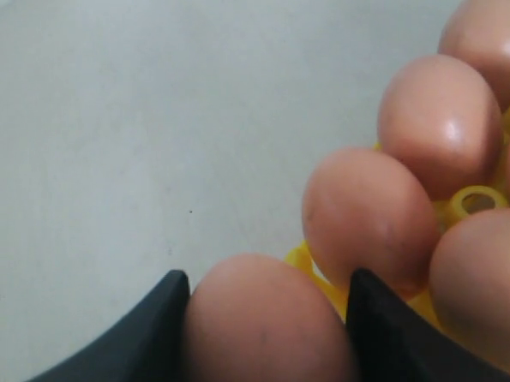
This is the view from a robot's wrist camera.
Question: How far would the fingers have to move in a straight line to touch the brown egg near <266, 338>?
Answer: 2.7 cm

